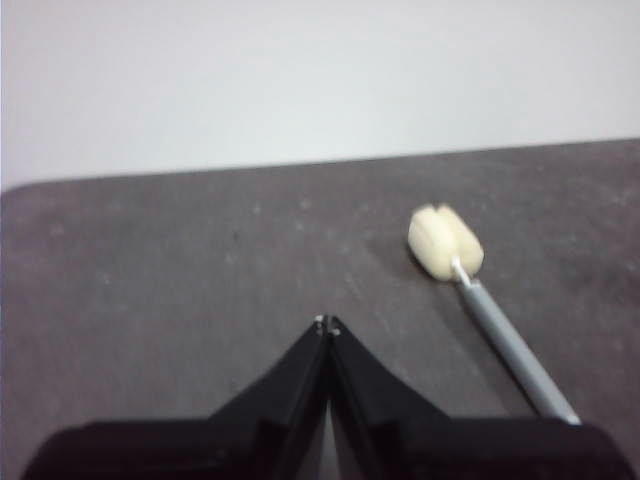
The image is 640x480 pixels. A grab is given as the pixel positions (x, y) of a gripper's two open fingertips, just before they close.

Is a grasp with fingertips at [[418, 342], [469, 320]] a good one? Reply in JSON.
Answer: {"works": false, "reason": "finger_hits_object"}

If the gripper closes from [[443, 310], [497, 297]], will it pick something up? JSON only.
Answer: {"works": true}

